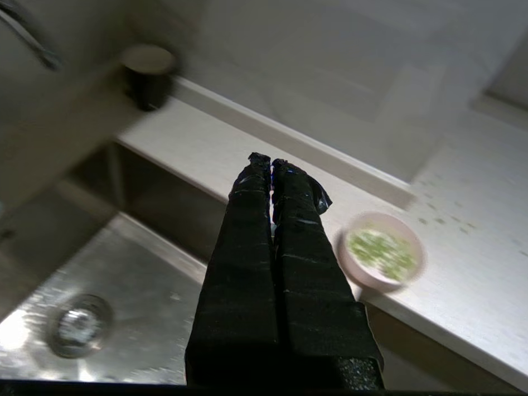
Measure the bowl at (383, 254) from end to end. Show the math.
Actual size ≈ 11.5 cm
Edge pixels: (346, 229), (417, 277)
Size in pixels = √((417 - 346)² + (277 - 229)²) = 86 px
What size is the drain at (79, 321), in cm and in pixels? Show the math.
Actual size ≈ 11.0 cm
Edge pixels: (70, 357), (87, 294)
Size in pixels = √((87 - 70)² + (357 - 294)²) = 65 px
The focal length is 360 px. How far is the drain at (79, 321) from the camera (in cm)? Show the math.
Depth = focal length × actual size / size in pixels = 360 × 11.0 / 65 = 60.9 cm
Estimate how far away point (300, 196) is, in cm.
11.4
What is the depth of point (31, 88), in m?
0.596
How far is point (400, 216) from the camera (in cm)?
61.5
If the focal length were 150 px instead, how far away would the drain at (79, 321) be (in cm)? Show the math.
Depth = focal length × actual size / size in pixels = 150 × 11.0 / 65 = 25.4 cm
